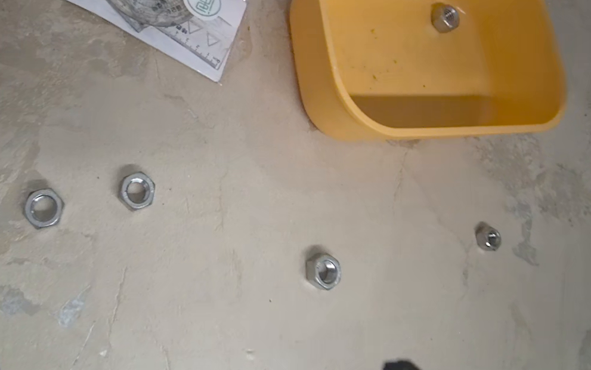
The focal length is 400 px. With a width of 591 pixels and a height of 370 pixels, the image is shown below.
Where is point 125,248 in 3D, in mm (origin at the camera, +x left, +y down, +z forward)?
(118, 42, 263)

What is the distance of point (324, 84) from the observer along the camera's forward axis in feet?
1.013

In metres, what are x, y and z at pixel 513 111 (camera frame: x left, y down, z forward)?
(-0.199, -0.068, 0.443)

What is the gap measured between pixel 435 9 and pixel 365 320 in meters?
0.293

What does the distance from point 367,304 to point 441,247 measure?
9.3 cm

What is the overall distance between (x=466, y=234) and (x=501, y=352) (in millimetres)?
98

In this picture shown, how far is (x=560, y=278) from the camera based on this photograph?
473 mm

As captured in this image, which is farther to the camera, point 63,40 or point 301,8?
point 301,8

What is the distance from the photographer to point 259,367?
301 mm

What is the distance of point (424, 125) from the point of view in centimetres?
41.3

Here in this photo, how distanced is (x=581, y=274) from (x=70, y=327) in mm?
484

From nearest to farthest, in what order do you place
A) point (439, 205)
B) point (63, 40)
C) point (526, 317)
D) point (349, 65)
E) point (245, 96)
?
point (63, 40)
point (245, 96)
point (349, 65)
point (439, 205)
point (526, 317)

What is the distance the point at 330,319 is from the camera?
33.6 cm

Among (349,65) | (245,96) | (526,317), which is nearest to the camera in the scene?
(245,96)

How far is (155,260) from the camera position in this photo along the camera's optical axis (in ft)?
0.894

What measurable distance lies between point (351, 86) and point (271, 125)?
88 mm

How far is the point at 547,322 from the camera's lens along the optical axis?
1.486 ft

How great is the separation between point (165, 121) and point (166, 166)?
0.107ft

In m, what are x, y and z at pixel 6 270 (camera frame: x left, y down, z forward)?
(0.182, 0.052, 0.223)

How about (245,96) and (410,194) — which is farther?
(410,194)

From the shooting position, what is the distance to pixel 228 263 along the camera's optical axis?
0.984 ft

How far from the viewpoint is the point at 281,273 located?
0.321 m

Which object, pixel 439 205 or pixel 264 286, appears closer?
pixel 264 286
